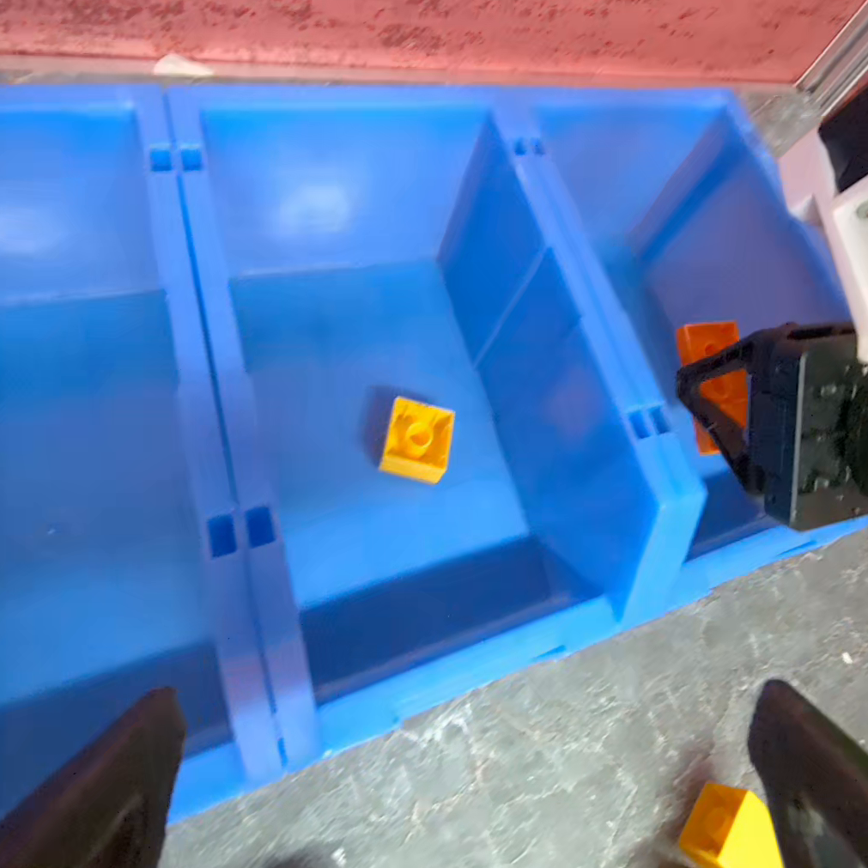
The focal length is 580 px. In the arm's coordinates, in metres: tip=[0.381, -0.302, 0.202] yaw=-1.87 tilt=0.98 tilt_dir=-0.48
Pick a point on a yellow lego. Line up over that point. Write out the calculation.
Yellow lego: at (418, 427)
Where the gripper would land: (362, 721)
Gap right in the picture ~ 0.023 m
Gap up in the picture ~ 0.122 m
Picture right, in the arm's axes = (cos(yaw), sin(yaw)) = (cos(-1.87), sin(-1.87)) = (-0.295, -0.956)
Picture up, in the arm's axes = (-sin(yaw), cos(yaw)) = (0.956, -0.295)
Move = gap right * picture right + gap up * picture up = 0.023 * (-0.295, -0.956) + 0.122 * (0.956, -0.295) = (0.110, -0.058) m
Target = tip + move = (0.381, -0.302) + (0.110, -0.058) = (0.491, -0.360) m
Length of the move = sqrt(0.110**2 + (-0.058)**2) = 0.124 m
Lined up to begin with (within 0.02 m)? 0.124 >= 0.02, so no
